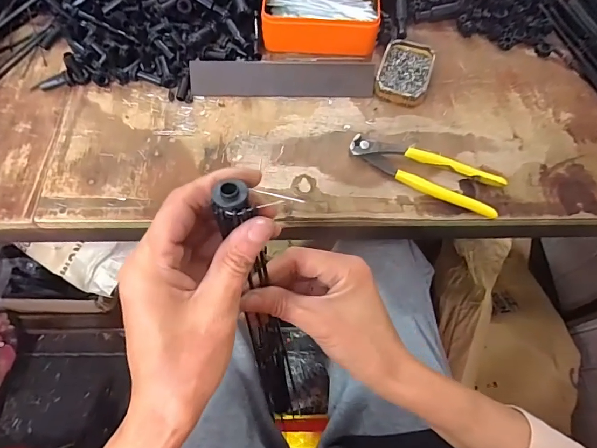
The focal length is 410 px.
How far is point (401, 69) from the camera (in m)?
0.484
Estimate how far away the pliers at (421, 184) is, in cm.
43.9
